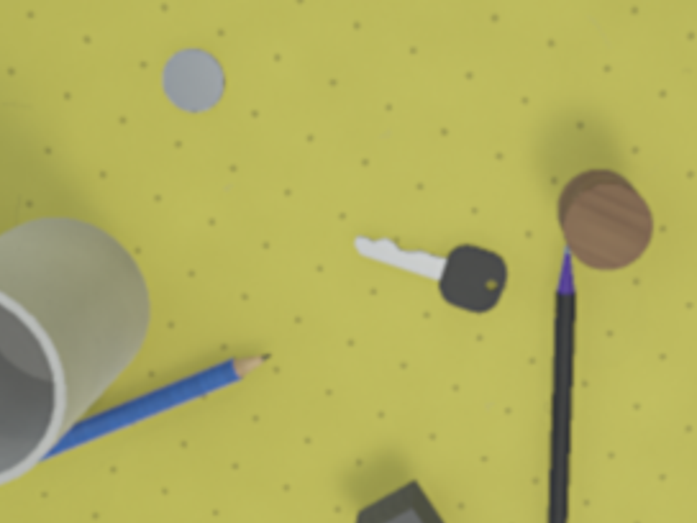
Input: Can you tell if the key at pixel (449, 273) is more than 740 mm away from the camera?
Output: no
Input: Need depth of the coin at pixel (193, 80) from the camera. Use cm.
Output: 42.1
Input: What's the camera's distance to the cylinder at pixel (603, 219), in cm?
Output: 38.5
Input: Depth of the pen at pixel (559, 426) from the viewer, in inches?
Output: 16.9
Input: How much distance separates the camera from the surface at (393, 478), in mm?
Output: 449
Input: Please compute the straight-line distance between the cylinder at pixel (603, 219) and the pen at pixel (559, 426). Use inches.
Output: 3.5
